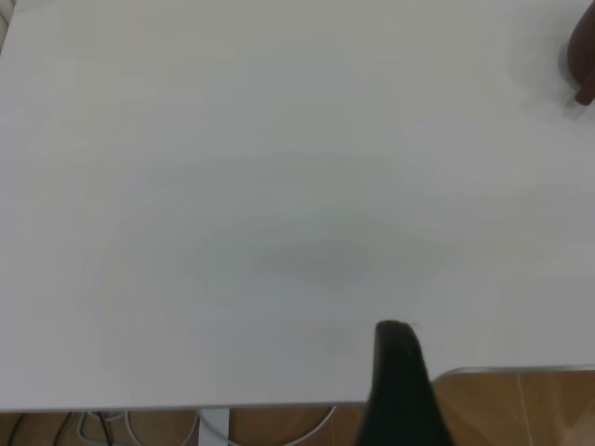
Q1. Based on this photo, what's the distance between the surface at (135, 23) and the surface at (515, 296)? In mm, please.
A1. approx 470 mm

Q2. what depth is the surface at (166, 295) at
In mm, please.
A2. Looks like 486 mm.

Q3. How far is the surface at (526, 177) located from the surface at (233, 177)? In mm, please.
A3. The distance is about 271 mm.

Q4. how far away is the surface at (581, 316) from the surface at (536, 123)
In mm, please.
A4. Roughly 192 mm.

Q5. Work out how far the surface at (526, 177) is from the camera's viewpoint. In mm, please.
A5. Approximately 528 mm.

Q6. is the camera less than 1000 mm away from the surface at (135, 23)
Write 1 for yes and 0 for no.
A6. 1

